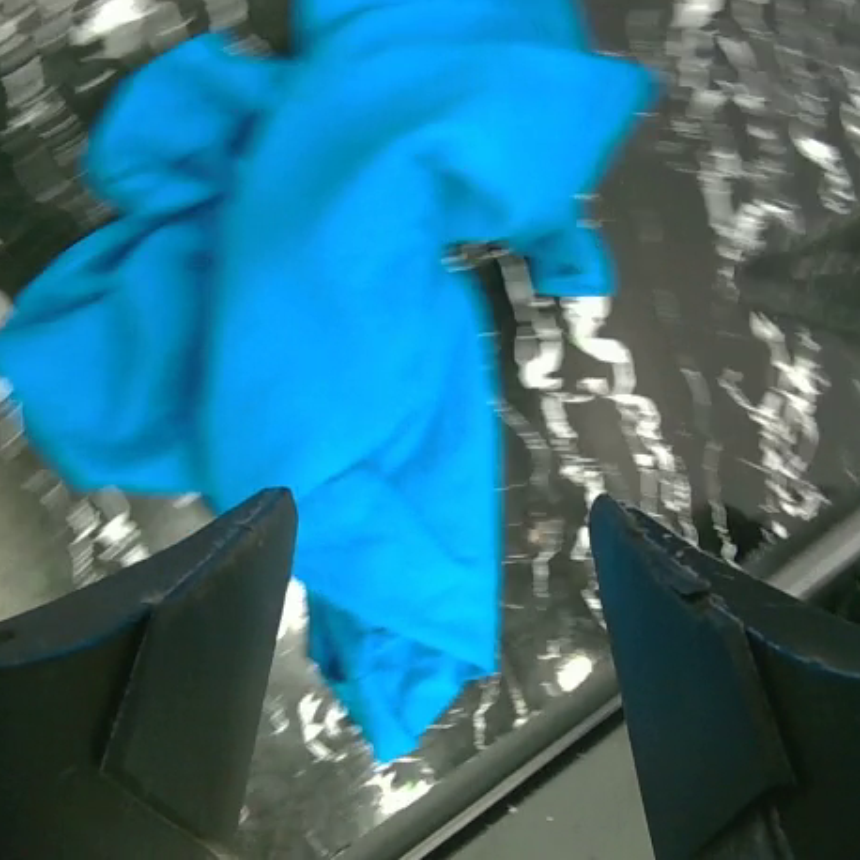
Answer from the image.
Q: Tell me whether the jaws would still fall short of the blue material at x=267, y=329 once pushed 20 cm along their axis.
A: No.
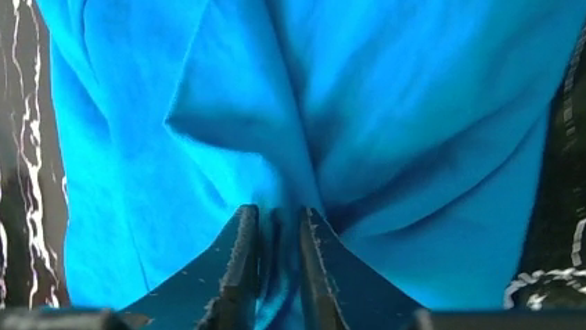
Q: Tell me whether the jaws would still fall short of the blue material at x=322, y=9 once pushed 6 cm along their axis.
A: No.
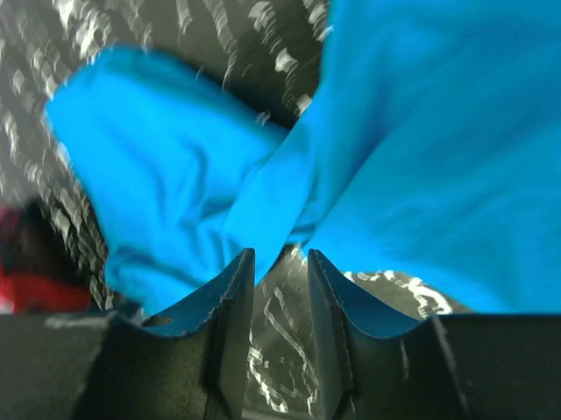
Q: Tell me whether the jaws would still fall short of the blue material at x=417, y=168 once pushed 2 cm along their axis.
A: Yes.
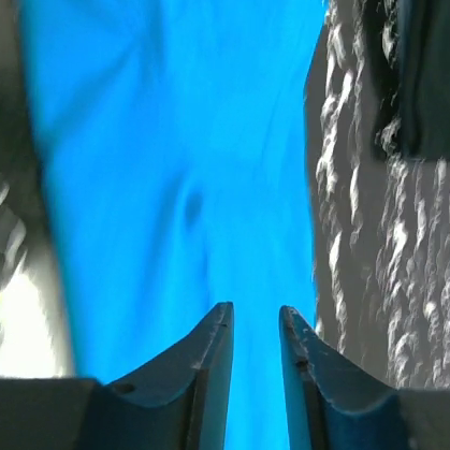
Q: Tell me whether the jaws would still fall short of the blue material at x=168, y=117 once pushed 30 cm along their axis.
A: No.
